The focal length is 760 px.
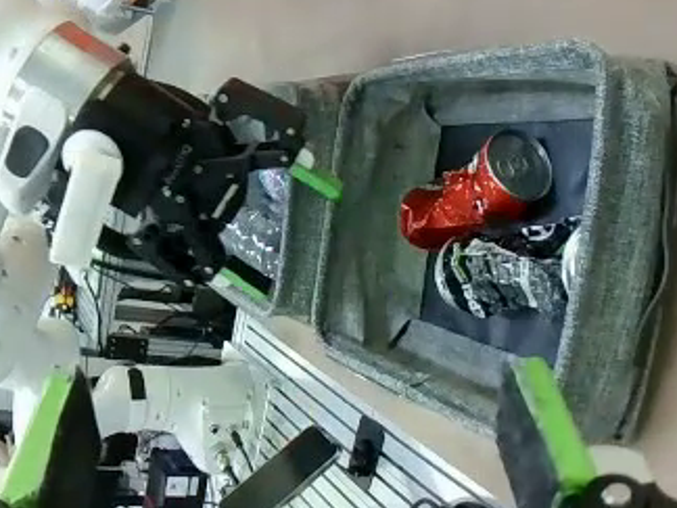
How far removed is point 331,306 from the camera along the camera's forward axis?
2.057 feet

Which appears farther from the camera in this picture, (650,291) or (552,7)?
(552,7)

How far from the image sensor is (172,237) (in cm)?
50.3

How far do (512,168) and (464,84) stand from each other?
0.296ft

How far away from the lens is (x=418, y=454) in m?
0.855

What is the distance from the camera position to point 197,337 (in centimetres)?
278.7

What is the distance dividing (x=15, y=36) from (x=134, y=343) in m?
2.357

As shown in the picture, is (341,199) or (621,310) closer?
(621,310)

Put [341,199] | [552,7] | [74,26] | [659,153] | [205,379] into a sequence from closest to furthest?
[659,153], [74,26], [552,7], [341,199], [205,379]

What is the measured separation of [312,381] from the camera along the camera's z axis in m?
1.101

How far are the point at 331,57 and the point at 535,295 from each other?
0.444 meters

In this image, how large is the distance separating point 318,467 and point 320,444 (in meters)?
0.036

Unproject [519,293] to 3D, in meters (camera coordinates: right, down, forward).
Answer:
(0.123, 0.028, 0.504)

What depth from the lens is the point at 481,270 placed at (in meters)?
0.521

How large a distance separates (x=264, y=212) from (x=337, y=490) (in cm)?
39.9

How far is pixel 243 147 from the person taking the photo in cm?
48.6

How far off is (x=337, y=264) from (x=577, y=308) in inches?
11.08

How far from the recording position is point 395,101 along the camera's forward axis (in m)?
0.610

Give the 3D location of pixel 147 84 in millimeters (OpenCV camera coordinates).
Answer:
(-123, -109, 469)

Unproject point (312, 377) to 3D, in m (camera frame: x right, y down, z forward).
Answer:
(-0.037, 0.182, 1.102)

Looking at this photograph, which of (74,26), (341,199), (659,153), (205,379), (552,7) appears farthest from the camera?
(205,379)

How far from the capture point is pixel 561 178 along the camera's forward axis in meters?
0.488

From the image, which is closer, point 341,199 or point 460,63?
point 460,63
